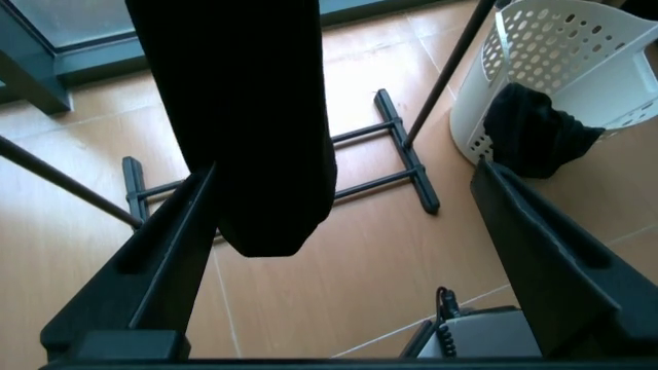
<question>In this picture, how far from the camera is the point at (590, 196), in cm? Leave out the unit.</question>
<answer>104.1</answer>
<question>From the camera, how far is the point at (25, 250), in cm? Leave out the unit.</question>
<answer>91.9</answer>
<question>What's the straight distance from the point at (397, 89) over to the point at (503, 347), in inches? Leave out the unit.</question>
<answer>33.1</answer>
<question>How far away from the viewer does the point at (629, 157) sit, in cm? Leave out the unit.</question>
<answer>110.0</answer>
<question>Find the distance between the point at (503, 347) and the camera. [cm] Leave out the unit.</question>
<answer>58.4</answer>
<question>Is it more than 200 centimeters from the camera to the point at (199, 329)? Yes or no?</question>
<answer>No.</answer>
